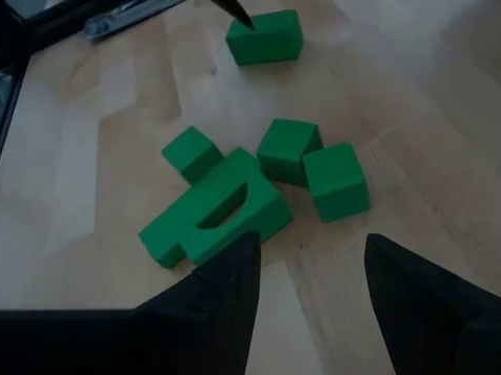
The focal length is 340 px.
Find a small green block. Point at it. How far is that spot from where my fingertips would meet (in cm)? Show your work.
Where the fingertips would meet: at (313, 246), depth ≈ 10.9 cm
Small green block: at (336, 180), depth ≈ 18.2 cm
Forward = object depth - fingertip depth = 18.2 - 10.9 = 7.3 cm
Right of the fingertips ≈ 2.0 cm
Down from the fingertips ≈ -2.3 cm
Total distance = √(forward² + right² + down²) = √(7.3² + 2.0² + (-2.3)²) = 7.9 cm
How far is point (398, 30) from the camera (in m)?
0.28
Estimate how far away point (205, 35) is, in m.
0.37
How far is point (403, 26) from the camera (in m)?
0.28
